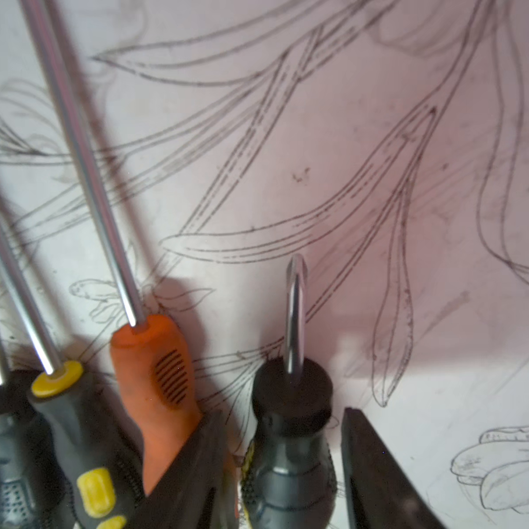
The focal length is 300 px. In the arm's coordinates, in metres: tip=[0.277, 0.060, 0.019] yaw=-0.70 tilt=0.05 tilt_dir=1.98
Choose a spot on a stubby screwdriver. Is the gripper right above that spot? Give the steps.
Stubby screwdriver: at (290, 458)
Spot straight below the gripper: (285, 429)
Offset right in the picture ≈ 0.003 m
Offset up in the picture ≈ -0.002 m
Picture right, in the arm's axes = (cos(yaw), sin(yaw)) = (cos(-0.70), sin(-0.70)) = (0.765, -0.644)
Picture up, in the arm's axes = (-sin(yaw), cos(yaw)) = (0.644, 0.765)
Move = offset right · picture right + offset up · picture up = 0.003 · (0.765, -0.644) + (-0.002) · (0.644, 0.765) = (0.001, -0.003) m
Target = tip + move = (0.277, 0.060) + (0.001, -0.003) = (0.278, 0.057) m
Distance to move = √(0.001² + (-0.003)²) = 0.003 m
Lined up (within 0.02 m)? 0.003 < 0.02, so yes
